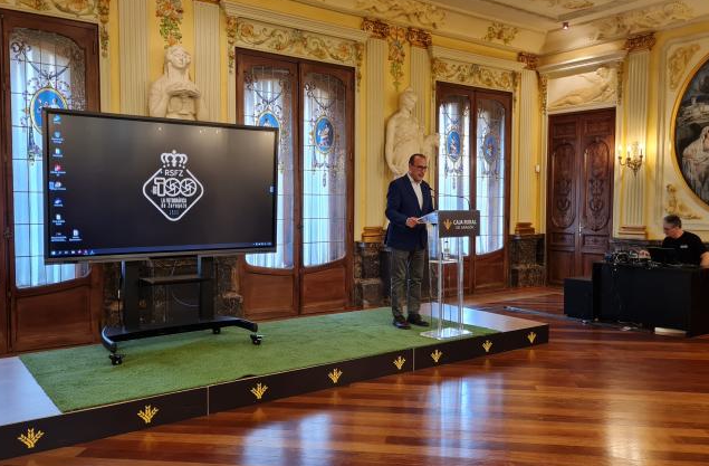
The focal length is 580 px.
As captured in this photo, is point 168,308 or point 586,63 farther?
point 586,63

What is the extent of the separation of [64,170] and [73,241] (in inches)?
19.5

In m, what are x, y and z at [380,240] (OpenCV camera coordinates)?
(0.31, 0.09, 6.97)

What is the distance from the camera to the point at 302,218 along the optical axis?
21.2 feet

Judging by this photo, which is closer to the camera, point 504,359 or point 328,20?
point 504,359

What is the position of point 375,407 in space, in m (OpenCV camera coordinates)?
(0.13, 1.05, 3.54)

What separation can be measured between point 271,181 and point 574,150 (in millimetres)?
5206

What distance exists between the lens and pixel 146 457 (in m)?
2.85

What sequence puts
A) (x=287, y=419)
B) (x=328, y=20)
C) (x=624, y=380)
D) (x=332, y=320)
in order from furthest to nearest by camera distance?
(x=328, y=20) → (x=332, y=320) → (x=624, y=380) → (x=287, y=419)

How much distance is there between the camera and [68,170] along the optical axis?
4040 mm

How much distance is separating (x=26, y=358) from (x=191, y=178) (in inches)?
66.4

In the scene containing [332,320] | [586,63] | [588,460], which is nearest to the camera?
[588,460]

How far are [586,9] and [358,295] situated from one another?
15.1 ft

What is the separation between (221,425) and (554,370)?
2.46 m

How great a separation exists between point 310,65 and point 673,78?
4457 millimetres

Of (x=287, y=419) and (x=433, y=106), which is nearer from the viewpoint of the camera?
(x=287, y=419)

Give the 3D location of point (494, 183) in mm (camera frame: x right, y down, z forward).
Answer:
(1976, -696, 8254)

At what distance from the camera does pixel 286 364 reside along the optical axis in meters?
3.89

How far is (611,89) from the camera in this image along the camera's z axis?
7.80 meters

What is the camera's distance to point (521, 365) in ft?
14.6

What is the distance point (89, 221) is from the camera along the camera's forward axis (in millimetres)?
4133

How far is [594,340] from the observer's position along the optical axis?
5.26 meters

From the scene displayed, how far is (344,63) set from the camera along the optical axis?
21.9 feet
